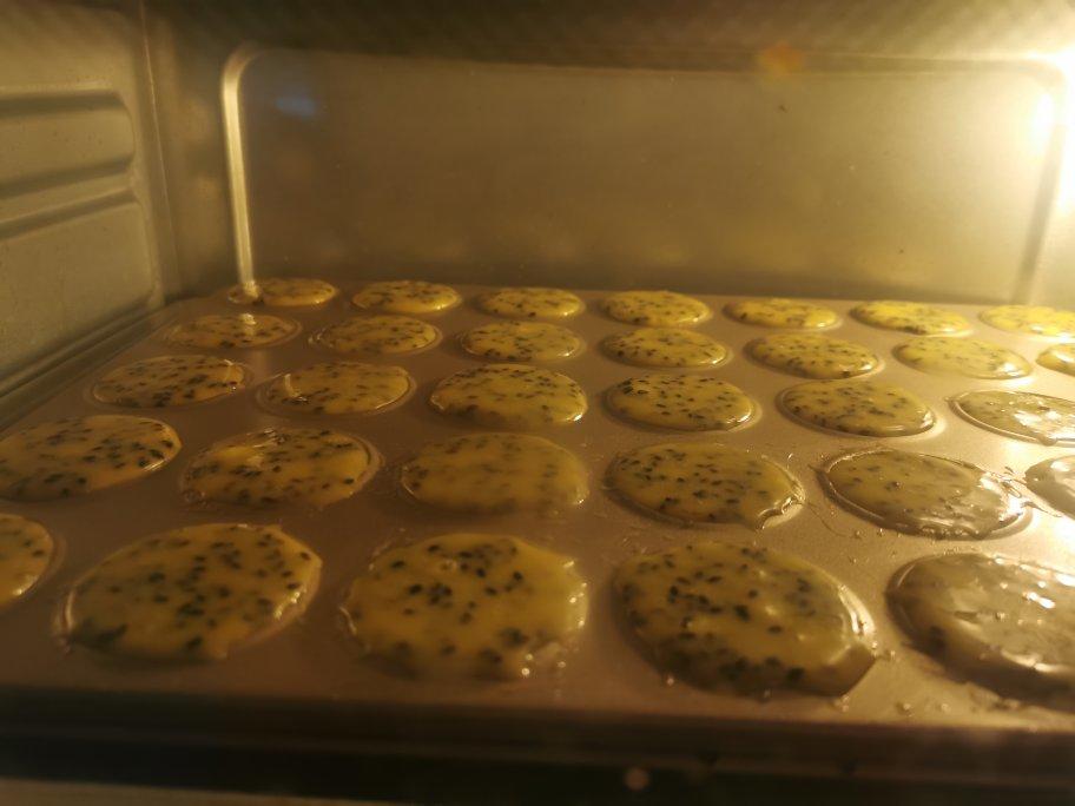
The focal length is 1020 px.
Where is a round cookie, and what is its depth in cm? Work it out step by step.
Location: (745, 619)
Edges: (613, 583), (872, 654)
Apparent size = √((872 - 613)² + (654 - 583)²) = 269 px
Actual size ≈ 4.5 cm
Distance from the camera = focal length × actual size / apparent size = 1020 × 4.5 / 269 = 17.1 cm
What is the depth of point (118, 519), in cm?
19.6
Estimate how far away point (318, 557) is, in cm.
18.5
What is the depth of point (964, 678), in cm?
16.2
